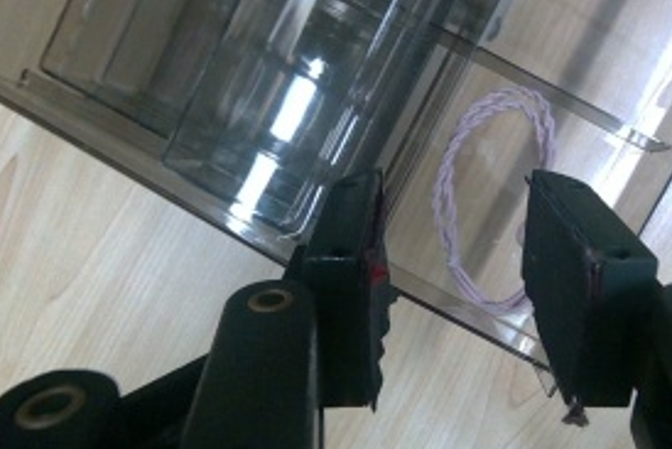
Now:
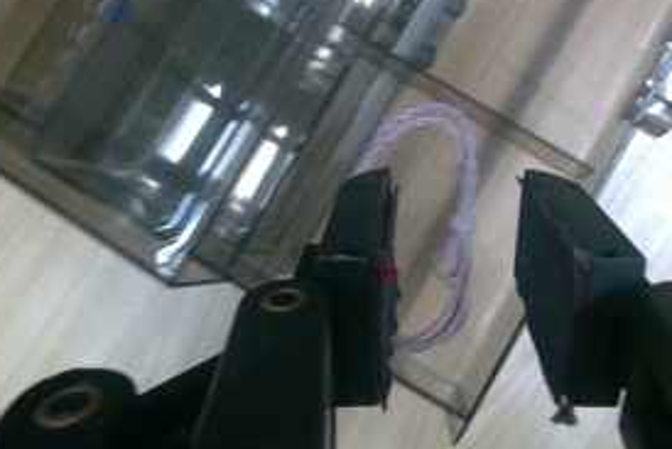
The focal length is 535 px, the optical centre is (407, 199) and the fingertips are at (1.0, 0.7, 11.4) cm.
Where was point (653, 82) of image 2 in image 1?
out of view
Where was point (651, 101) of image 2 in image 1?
out of view
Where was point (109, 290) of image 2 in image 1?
[207, 259]
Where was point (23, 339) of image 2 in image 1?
[137, 305]
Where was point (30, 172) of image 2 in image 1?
[155, 172]
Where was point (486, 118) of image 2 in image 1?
[564, 100]
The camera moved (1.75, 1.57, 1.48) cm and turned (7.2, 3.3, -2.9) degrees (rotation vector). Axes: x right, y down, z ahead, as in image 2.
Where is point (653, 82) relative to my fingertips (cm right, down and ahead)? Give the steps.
Same point in image 1: out of view, so can't triangulate
Depth ~ 14.2 cm
Right of the camera = (x - centre x) * depth / focal length = (653 - 407) * 14.2 / 535 = 6.5 cm
Down from the camera = (y - centre y) * depth / focal length = (82 - 199) * 14.2 / 535 = -3.1 cm
From the fingertips = (right, down, depth) - fingertips = (6.5, -3.1, 14.2) - (1.0, 0.7, 11.4) = (5.5, -3.8, 2.8) cm
Between the fingers? no
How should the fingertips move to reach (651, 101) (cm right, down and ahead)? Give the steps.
Same point in image 1: out of view, so can't triangulate
Depth ~ 14.1 cm
Right of the camera = (x - centre x) * depth / focal length = (651 - 407) * 14.1 / 535 = 6.4 cm
Down from the camera = (y - centre y) * depth / focal length = (101 - 199) * 14.1 / 535 = -2.6 cm
From the fingertips = (right, down, depth) - fingertips = (6.4, -2.6, 14.1) - (1.0, 0.7, 11.4) = (5.4, -3.3, 2.7) cm
Between the fingers? no
